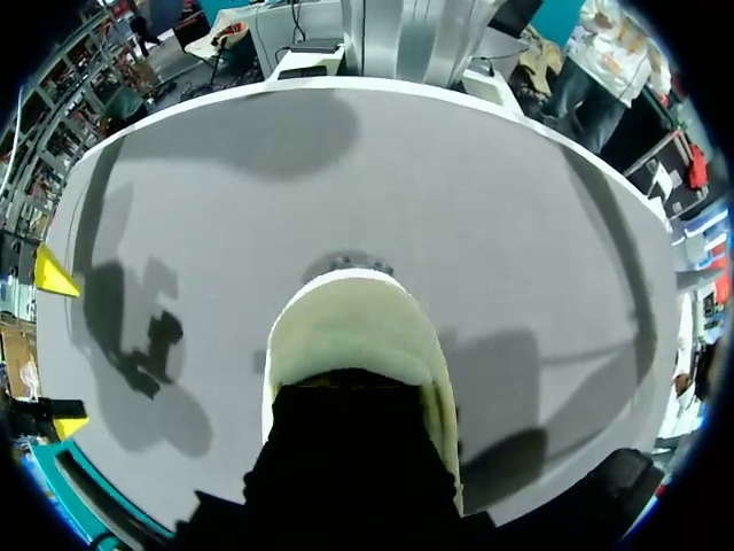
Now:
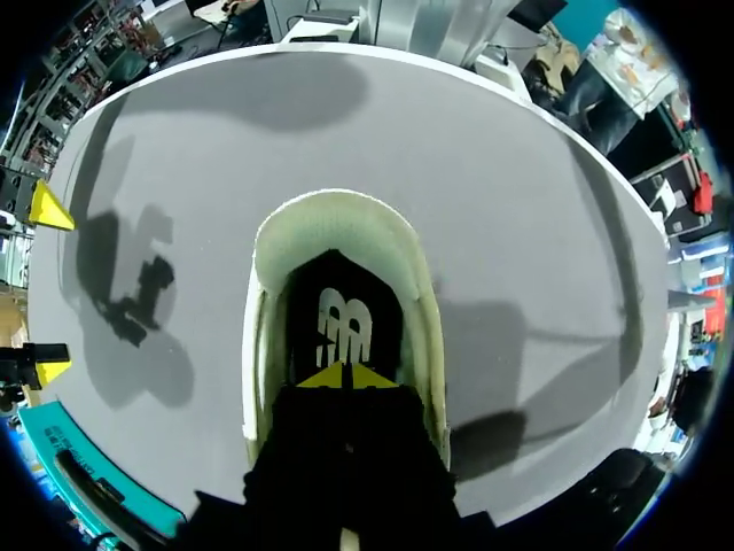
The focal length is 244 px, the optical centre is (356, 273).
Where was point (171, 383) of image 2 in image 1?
[188, 433]
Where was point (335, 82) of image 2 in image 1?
[325, 120]
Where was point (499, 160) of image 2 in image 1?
[497, 183]
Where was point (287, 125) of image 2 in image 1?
[281, 171]
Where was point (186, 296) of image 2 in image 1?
[196, 351]
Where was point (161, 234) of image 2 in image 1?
[166, 288]
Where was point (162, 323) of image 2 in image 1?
[174, 377]
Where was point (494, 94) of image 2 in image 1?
[485, 113]
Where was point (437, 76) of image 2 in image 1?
[426, 102]
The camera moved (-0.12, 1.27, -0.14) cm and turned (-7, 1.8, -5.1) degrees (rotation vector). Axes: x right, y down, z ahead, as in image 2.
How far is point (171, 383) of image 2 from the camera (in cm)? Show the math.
Match in image 1: (188, 433)
Lens distortion: too large to triangulate
Depth ~ 15.4 cm
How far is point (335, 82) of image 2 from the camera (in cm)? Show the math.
Match in image 1: (325, 120)
Lens distortion: too large to triangulate
Depth ~ 19.3 cm
